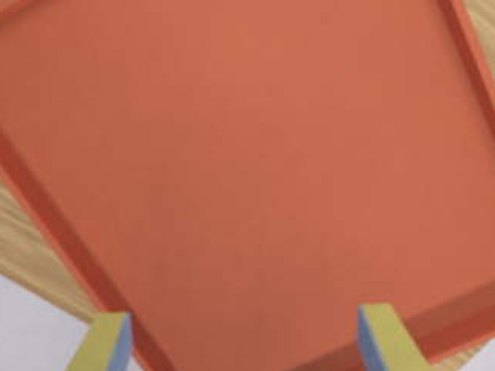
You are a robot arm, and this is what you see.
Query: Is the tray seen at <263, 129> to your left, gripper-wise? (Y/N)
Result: N
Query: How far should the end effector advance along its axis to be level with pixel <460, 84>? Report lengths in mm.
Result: Close to 132 mm.
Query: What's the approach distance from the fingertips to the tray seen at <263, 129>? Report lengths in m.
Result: 0.135 m ahead.
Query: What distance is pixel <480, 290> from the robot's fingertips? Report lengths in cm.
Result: About 22.0 cm.
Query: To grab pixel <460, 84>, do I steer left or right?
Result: It's right for pixel <460, 84>.
